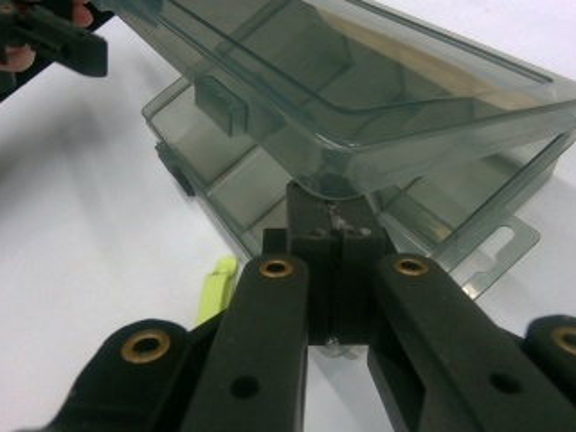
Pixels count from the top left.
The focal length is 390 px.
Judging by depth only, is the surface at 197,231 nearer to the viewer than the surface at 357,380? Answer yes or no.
no
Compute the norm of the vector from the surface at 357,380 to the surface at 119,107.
0.301 m
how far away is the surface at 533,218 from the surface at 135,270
0.219 m
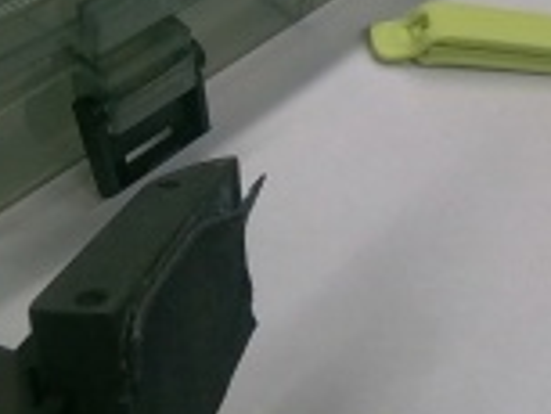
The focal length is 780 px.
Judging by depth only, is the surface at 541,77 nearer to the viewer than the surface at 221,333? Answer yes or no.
no
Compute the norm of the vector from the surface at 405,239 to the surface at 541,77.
0.069 m
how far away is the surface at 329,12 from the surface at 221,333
0.130 m
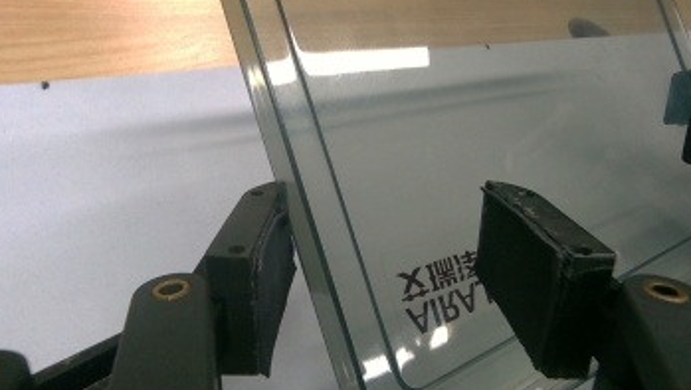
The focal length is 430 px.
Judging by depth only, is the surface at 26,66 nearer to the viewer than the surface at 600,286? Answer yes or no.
no
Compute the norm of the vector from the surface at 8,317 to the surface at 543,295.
0.121 m
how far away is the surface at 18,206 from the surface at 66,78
0.070 m
